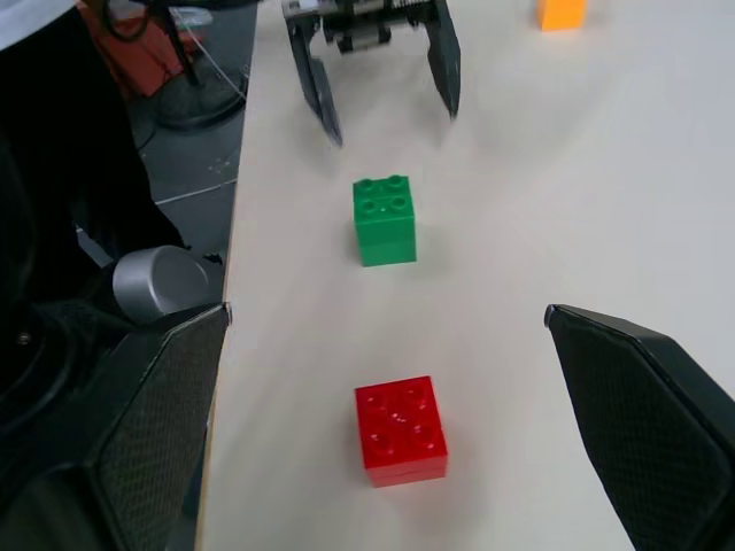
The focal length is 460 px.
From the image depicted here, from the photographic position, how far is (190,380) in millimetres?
80

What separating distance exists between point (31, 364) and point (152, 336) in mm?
240

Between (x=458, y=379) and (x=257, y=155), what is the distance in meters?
0.231

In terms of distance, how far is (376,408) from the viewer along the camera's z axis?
17.8 centimetres

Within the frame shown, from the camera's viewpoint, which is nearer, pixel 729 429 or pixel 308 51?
pixel 729 429

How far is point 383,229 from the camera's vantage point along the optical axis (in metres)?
0.235

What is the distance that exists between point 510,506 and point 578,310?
0.121 m

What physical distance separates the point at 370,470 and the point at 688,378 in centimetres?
12.6

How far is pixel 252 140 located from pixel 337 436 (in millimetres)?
249

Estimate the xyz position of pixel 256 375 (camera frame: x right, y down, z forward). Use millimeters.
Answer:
(-53, 51, 229)

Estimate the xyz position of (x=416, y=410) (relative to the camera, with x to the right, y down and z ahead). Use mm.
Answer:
(21, 53, 176)

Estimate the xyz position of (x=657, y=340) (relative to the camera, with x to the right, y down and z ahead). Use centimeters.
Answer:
(4.8, 1.1, 7.3)

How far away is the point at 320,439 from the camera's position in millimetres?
206

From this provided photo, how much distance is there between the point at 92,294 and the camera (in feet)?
1.165

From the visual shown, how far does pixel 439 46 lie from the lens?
0.280 meters

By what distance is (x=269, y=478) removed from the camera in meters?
0.199

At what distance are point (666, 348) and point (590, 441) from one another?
0.024 m

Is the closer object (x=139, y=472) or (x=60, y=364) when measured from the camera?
(x=139, y=472)

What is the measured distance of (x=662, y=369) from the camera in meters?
0.067

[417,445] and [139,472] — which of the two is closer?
[139,472]

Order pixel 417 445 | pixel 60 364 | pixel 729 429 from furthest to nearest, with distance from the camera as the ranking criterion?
pixel 60 364 → pixel 417 445 → pixel 729 429

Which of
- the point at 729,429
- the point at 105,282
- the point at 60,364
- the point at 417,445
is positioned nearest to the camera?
the point at 729,429

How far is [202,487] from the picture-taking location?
187 mm
